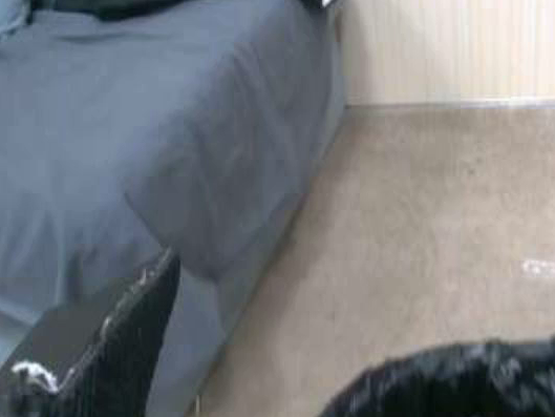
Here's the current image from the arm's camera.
For point [60, 235] and point [398, 263], which is farther from the camera? -> point [398, 263]
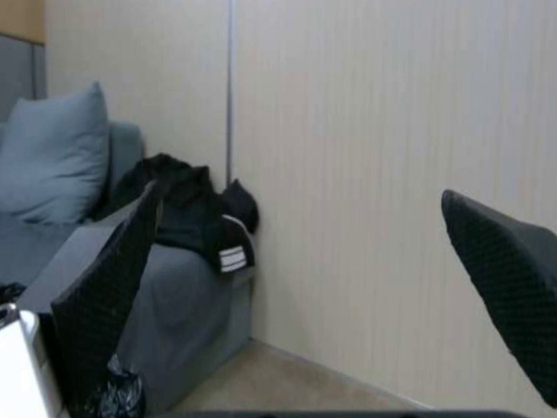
For point [370, 62] and point [114, 87], which is farther from the camera? -> point [114, 87]
